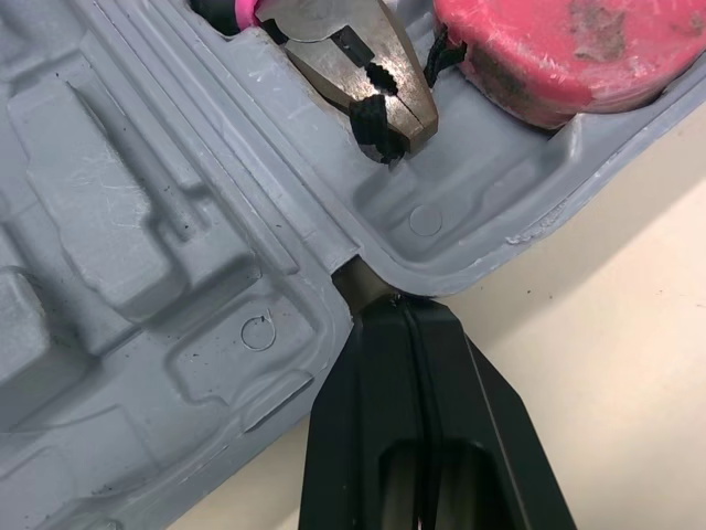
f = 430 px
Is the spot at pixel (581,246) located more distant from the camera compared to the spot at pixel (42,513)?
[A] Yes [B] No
A
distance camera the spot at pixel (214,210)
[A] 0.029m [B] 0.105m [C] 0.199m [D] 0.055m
B
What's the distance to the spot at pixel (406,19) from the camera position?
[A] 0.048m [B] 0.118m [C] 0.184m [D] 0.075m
B
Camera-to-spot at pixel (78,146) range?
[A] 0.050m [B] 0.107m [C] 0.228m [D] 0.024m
B
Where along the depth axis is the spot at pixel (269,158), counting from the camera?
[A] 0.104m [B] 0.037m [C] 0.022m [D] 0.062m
A
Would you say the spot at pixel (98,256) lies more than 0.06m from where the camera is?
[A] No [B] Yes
B
